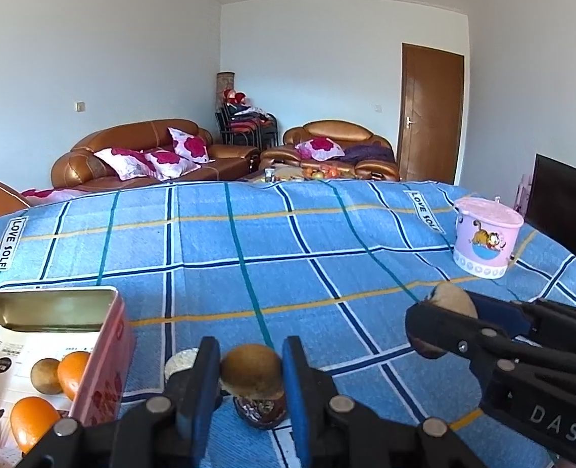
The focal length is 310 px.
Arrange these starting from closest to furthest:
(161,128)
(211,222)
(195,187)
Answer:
(211,222)
(195,187)
(161,128)

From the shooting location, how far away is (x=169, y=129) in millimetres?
2949

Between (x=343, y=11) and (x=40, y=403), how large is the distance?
4717 mm

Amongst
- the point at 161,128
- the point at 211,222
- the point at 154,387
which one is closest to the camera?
the point at 154,387

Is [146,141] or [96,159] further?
[146,141]

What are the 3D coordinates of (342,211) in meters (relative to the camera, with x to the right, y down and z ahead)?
(0.077, -0.033, 0.431)

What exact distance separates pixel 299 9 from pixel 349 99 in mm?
1532

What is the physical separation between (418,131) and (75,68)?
4.044 metres

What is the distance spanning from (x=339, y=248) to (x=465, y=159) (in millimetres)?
4256

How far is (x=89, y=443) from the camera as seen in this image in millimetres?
53

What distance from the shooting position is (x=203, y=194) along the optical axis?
406mm

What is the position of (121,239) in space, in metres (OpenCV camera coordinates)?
(-0.195, 0.003, 0.328)

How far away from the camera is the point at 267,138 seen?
398.9 centimetres

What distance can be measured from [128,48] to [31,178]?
1665mm

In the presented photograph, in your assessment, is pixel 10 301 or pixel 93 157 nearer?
pixel 10 301

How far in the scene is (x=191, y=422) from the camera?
6.6 centimetres

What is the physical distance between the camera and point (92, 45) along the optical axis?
6.606 feet

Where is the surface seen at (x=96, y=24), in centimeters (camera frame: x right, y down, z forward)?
(-166.3, -204.5, 196.5)

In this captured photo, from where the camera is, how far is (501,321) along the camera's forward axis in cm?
13.5

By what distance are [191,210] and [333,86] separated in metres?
4.089

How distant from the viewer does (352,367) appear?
0.210m

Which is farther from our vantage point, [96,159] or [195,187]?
[96,159]

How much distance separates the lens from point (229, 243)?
0.348m
